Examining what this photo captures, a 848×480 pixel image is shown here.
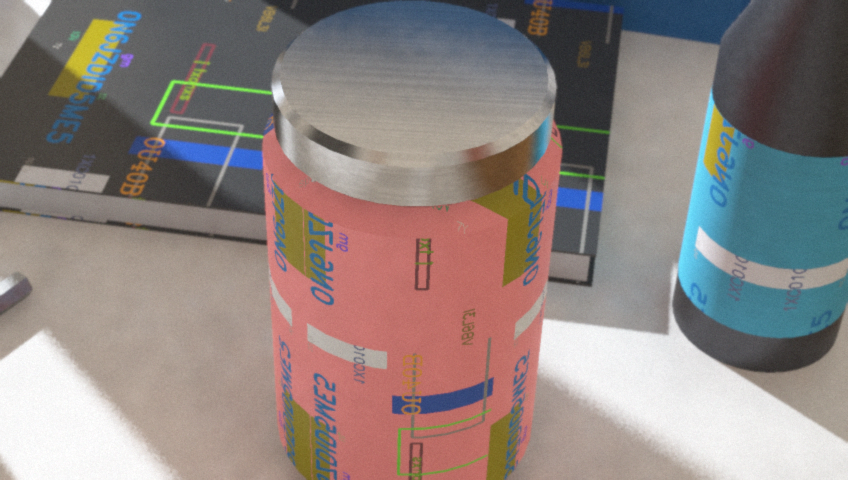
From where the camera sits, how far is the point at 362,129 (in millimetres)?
332

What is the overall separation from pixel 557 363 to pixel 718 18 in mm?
191

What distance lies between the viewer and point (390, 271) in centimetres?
34.2

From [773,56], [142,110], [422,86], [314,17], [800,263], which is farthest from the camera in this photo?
[314,17]

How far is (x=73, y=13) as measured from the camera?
1.856ft

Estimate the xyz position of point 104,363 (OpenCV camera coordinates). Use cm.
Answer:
(-9.6, 3.7, 44.7)

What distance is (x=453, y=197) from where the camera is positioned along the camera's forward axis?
0.33 m

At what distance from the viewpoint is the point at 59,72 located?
536mm

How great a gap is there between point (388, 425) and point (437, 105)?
0.09 metres

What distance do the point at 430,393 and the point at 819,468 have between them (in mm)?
126

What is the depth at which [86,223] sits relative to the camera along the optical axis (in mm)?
495

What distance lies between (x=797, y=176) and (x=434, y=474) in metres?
0.13

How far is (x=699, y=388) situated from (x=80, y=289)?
0.637 ft

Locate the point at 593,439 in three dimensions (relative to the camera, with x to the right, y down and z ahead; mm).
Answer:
(49, 57, 430)

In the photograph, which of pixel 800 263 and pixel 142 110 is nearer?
pixel 800 263

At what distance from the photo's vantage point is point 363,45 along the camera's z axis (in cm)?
35.7

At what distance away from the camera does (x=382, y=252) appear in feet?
1.11

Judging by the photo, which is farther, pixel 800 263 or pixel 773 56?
pixel 800 263

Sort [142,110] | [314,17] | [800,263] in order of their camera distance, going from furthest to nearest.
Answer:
[314,17], [142,110], [800,263]

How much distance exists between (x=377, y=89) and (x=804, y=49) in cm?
11.8

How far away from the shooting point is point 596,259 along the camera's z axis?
0.49 metres

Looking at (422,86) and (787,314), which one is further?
(787,314)

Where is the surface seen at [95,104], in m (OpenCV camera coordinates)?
(-0.115, -0.047, 0.522)
